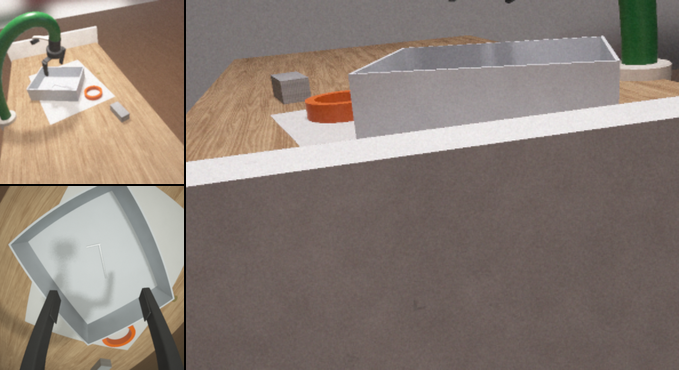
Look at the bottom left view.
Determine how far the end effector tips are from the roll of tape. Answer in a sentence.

The fingertips are 27.8 centimetres from the roll of tape.

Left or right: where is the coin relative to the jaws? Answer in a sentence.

I'm going with right.

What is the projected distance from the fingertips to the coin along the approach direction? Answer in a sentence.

That'd be 9.9 centimetres.

